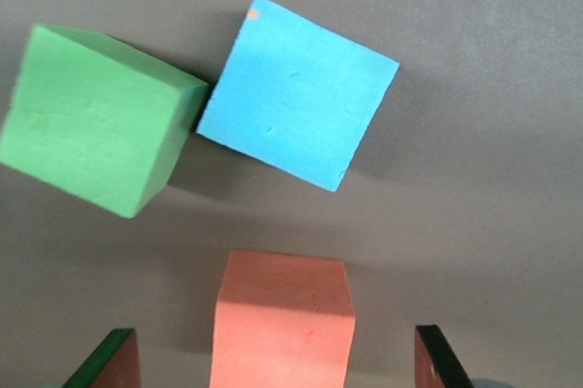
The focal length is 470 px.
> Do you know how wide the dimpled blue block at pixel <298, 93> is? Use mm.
roughly 60 mm
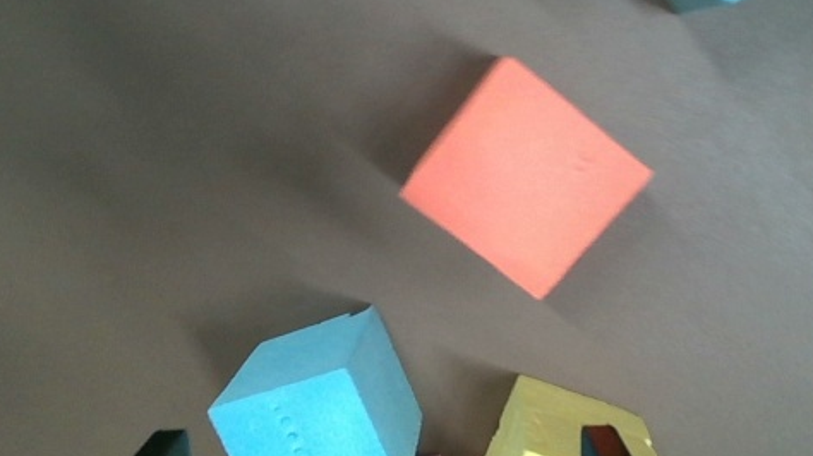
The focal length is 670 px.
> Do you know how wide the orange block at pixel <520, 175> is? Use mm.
roughly 62 mm
